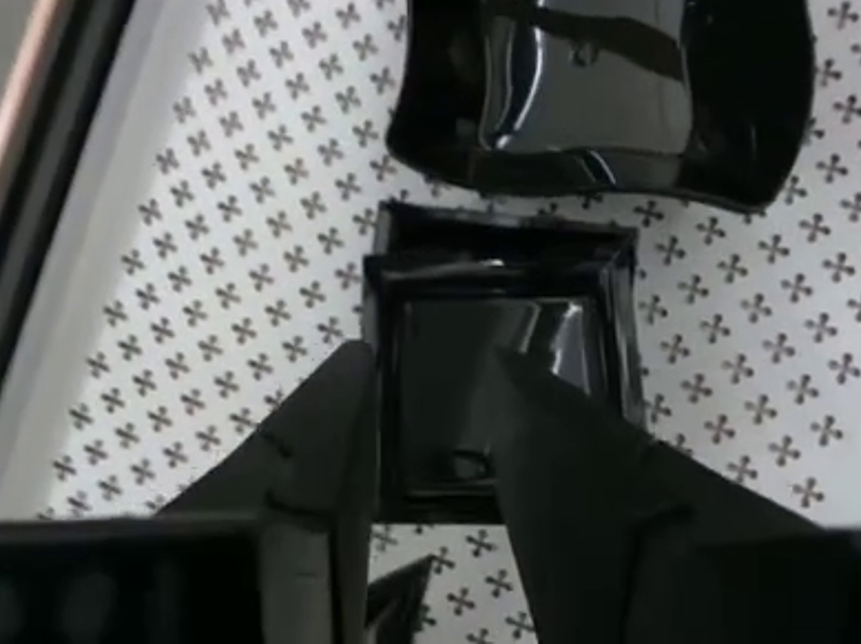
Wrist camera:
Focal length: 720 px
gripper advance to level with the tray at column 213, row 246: 102 mm
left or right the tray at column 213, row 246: Left
